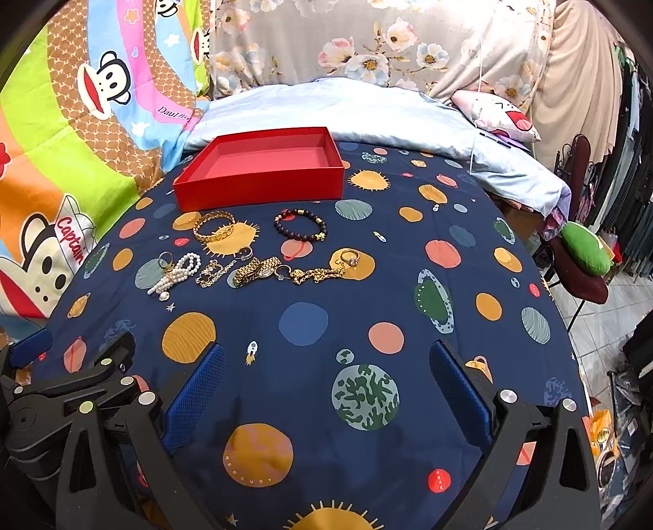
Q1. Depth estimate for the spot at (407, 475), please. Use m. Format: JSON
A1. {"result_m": 0.128}

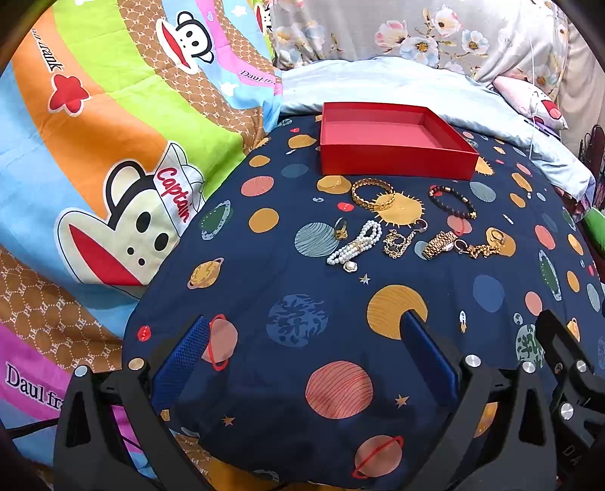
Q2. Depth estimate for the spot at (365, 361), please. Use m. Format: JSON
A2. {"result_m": 0.158}

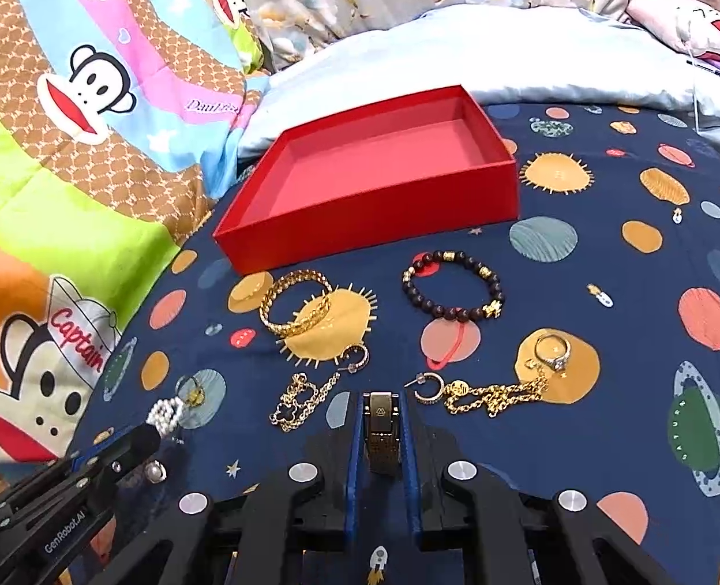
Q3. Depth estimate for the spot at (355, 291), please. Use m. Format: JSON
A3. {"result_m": 0.253}

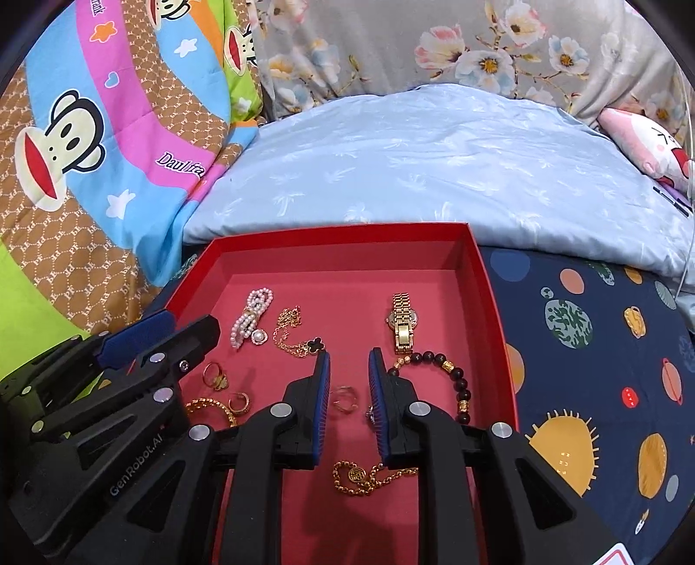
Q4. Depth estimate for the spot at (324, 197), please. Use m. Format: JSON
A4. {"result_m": 0.293}

